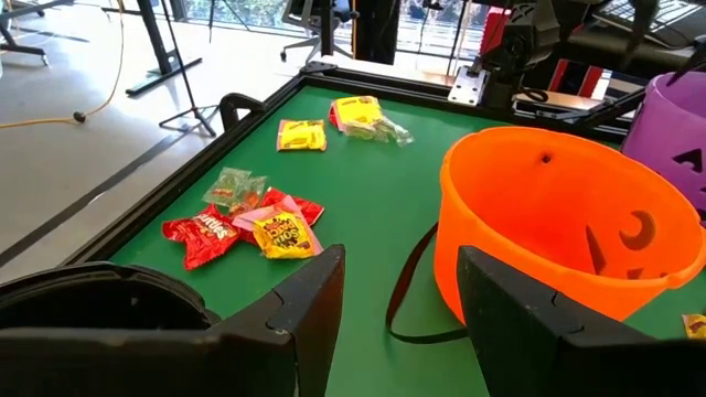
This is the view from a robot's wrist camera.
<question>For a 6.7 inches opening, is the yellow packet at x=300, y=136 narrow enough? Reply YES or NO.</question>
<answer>YES</answer>
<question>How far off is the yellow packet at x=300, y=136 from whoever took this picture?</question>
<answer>Around 21.4 inches</answer>
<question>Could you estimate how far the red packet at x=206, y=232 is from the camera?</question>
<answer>Around 15.0 inches</answer>
